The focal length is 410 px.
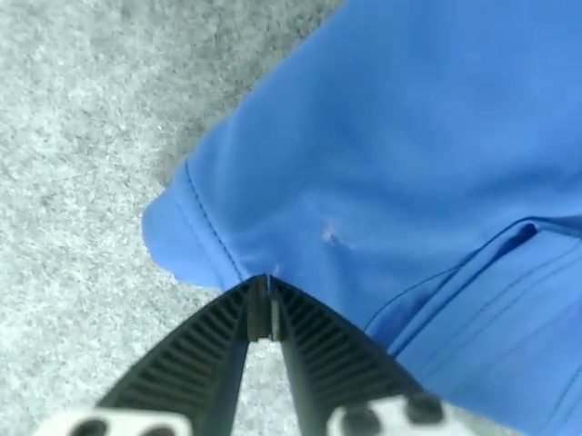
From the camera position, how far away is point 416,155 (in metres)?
0.149

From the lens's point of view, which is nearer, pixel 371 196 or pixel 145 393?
pixel 145 393

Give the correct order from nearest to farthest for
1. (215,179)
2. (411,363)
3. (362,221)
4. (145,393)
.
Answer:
(145,393) < (215,179) < (362,221) < (411,363)

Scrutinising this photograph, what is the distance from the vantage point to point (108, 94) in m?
0.149

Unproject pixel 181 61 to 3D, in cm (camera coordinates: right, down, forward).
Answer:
(-3.8, -5.6, 14.5)

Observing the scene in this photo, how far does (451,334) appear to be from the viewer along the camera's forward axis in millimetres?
172

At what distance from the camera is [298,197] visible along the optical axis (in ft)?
0.486

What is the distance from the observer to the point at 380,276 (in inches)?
6.44

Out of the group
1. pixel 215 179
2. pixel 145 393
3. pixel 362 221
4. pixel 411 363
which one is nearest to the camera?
pixel 145 393

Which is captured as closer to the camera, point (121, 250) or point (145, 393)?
point (145, 393)

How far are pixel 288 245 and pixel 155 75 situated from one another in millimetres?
78

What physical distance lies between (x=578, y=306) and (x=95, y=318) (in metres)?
0.205

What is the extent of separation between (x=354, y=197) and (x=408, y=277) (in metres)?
0.041

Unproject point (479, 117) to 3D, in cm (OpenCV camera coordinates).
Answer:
(6.6, -3.5, 14.4)

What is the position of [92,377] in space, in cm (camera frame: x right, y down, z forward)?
(-9.4, 7.5, 19.5)

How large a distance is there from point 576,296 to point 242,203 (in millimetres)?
139

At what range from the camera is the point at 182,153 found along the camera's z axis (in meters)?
0.157

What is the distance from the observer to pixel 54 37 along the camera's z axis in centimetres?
14.3

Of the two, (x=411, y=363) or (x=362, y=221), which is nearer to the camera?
(x=362, y=221)

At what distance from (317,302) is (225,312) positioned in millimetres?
26

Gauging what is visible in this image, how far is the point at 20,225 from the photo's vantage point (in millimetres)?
168

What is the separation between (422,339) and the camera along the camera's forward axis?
17.2 centimetres
